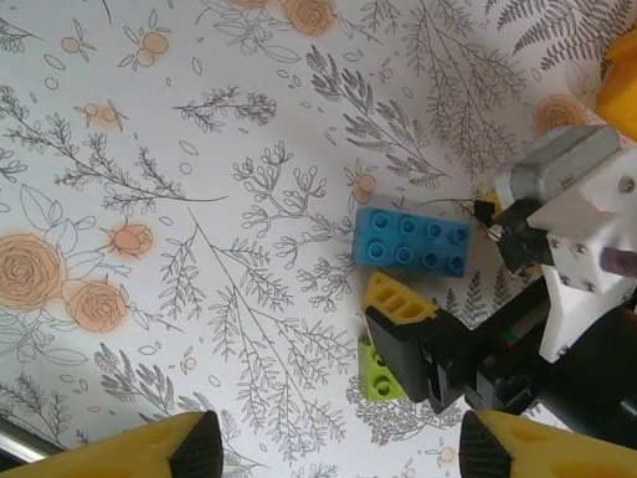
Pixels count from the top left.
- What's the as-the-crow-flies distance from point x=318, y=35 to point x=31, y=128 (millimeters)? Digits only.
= 163
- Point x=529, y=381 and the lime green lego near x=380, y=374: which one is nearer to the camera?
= point x=529, y=381
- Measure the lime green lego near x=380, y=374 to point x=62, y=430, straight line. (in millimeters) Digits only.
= 171
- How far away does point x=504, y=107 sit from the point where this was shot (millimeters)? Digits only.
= 306
